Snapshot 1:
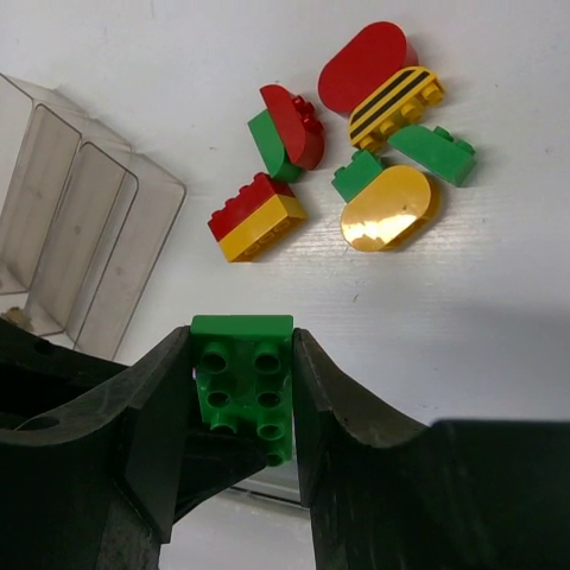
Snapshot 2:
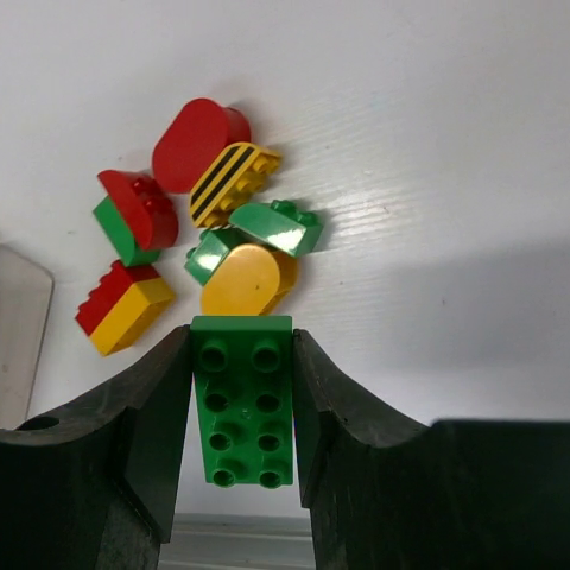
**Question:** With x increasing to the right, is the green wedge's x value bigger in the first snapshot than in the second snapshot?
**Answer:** yes

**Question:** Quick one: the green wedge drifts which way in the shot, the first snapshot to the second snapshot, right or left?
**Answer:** left

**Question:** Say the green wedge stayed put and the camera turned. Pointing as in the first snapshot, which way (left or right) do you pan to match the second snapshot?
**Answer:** right

